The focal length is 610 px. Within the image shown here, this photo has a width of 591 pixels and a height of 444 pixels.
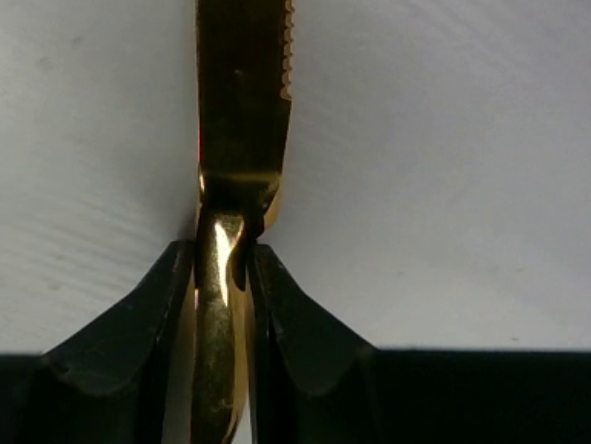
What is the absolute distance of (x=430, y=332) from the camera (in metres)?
0.18

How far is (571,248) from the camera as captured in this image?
17.4cm

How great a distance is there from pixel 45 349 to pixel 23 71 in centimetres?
8.1

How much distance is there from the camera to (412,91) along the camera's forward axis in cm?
13.3

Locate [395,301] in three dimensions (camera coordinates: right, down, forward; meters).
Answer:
(0.027, 0.021, 0.173)

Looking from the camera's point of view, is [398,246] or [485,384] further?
[398,246]

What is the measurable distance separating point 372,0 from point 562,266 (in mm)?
99

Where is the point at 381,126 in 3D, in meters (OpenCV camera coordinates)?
(0.019, -0.021, 0.137)

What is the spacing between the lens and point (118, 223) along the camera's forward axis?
0.456 feet

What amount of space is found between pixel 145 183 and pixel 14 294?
0.05 metres

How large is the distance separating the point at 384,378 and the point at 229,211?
9.3cm

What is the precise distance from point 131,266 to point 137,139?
0.04 metres

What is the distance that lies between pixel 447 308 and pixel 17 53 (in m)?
0.13

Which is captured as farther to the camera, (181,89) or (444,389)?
(181,89)

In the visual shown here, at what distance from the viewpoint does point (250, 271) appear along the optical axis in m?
0.13

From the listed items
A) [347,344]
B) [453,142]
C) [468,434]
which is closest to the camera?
[468,434]

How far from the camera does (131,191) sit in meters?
0.13

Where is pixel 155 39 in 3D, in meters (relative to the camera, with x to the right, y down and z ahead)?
(-0.027, -0.036, 0.113)

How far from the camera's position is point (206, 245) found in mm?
129

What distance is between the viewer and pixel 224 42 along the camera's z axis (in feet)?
0.35

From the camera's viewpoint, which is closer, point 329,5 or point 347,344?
point 347,344

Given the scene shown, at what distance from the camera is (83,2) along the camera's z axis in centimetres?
10.6

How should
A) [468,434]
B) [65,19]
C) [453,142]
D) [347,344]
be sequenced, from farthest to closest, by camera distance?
[453,142] > [65,19] > [347,344] > [468,434]
